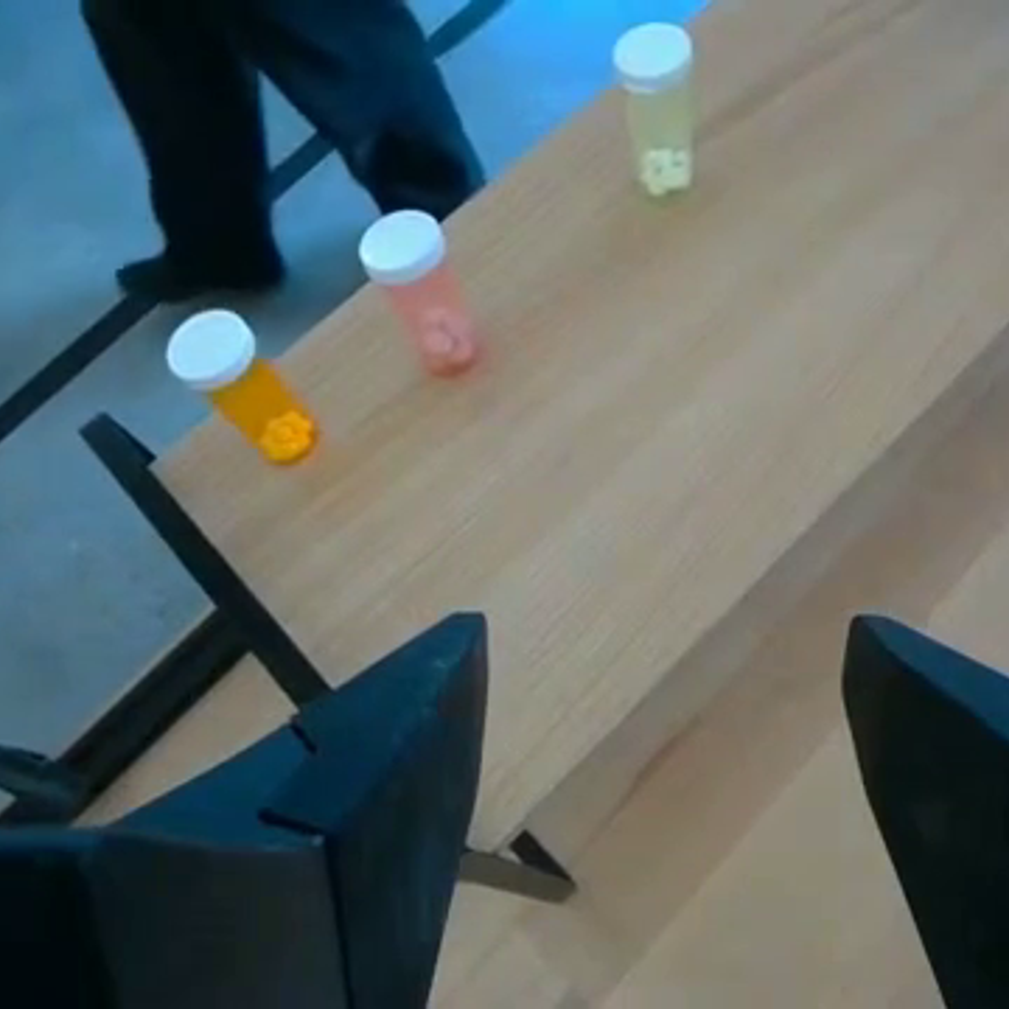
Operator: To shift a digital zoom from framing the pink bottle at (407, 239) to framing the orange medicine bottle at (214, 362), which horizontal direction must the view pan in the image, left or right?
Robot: Left.
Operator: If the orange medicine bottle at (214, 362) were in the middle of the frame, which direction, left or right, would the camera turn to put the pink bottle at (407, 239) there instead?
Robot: Right.
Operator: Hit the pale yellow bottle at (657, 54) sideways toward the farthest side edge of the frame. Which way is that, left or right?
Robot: Left.
